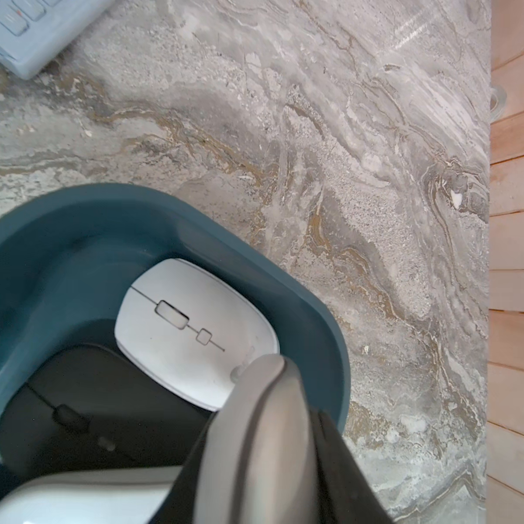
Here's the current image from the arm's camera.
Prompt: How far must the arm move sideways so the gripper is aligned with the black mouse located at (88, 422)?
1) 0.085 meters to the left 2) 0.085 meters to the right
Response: 1

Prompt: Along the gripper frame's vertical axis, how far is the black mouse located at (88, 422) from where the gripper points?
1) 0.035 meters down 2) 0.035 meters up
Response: 1

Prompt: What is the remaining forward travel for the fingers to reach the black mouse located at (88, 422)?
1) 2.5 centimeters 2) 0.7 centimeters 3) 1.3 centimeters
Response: 1

